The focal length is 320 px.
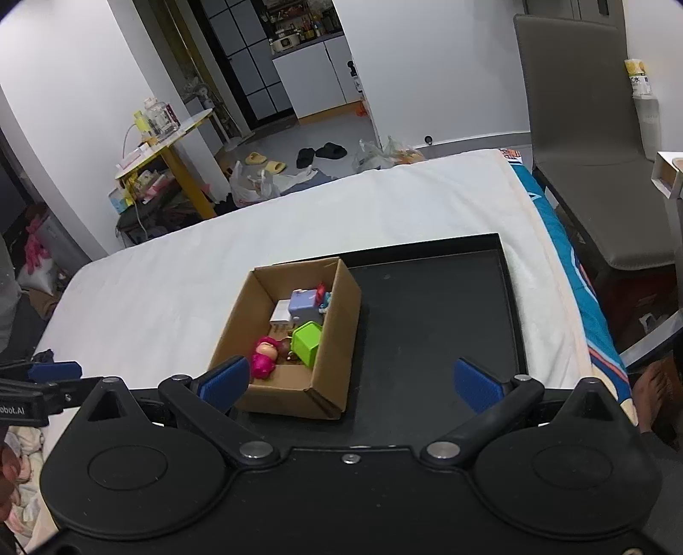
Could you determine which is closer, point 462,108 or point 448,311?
point 448,311

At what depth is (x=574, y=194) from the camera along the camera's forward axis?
0.585m

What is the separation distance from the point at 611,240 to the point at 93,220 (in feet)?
7.356

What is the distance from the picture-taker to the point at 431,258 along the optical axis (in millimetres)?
522

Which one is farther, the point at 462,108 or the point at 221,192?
the point at 221,192

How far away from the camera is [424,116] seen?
1771mm

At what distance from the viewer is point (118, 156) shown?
144.4 centimetres

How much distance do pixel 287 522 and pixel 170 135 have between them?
1.573 m

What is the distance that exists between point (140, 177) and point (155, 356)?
1.429 m

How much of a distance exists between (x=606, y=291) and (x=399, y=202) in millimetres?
484

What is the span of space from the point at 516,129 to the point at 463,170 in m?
1.523

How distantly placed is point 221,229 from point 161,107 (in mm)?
864

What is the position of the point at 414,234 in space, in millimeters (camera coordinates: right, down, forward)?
(119, -103, 606)

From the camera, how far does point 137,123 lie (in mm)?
1090

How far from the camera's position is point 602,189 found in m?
0.564

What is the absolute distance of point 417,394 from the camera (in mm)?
373

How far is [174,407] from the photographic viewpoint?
0.236 ft

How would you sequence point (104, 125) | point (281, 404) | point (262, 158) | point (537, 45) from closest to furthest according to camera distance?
point (281, 404) → point (537, 45) → point (104, 125) → point (262, 158)

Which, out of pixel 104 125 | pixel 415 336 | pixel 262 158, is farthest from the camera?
pixel 262 158

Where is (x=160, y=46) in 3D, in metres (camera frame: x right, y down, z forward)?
(-1.932, -2.409, 2.029)

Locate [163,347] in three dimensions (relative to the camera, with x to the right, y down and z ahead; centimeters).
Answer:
(-42.3, 13.5, 60.5)

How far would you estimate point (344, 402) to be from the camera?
366 mm

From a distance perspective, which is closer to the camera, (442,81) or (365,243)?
(365,243)
